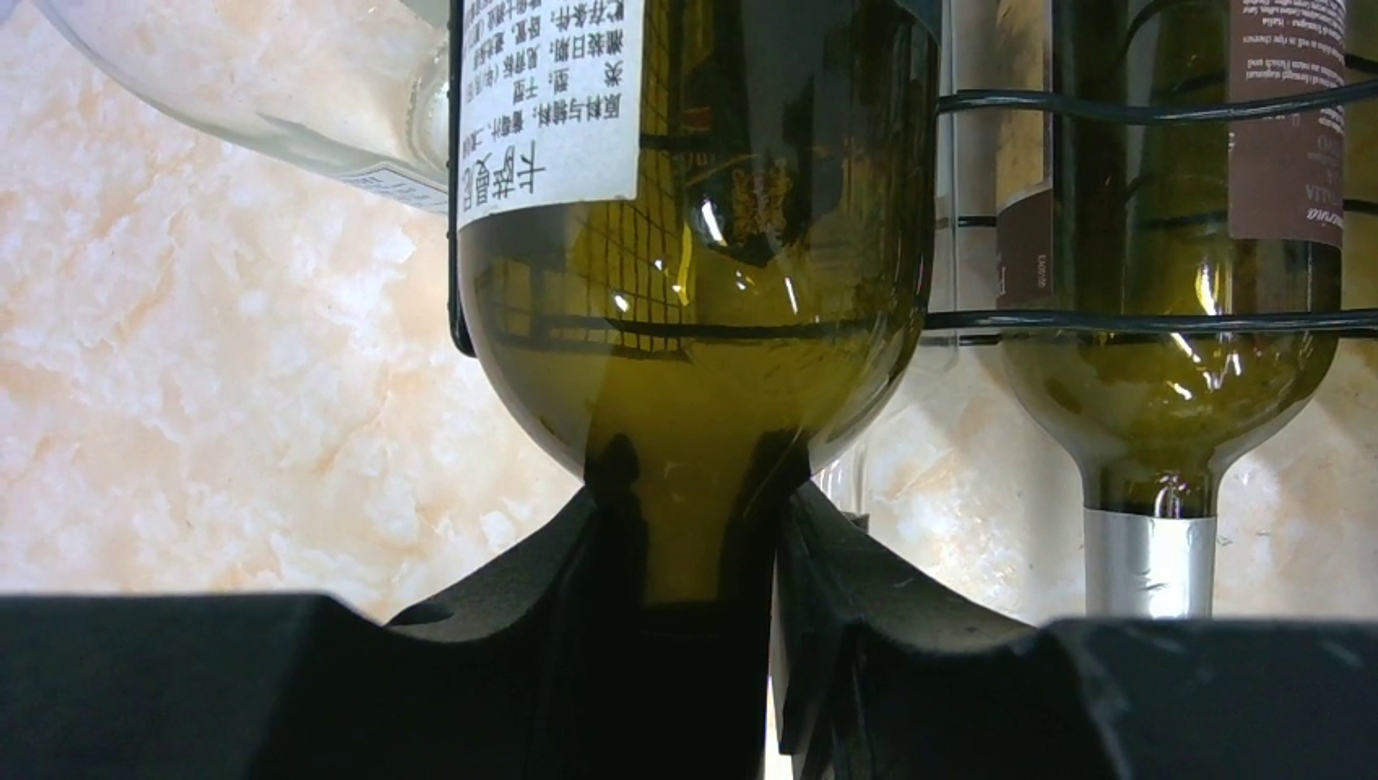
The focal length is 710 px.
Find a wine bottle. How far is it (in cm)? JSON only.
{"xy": [696, 166], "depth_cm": 8.4}
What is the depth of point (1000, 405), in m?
0.24
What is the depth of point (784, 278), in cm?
9.0
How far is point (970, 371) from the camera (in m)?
0.24
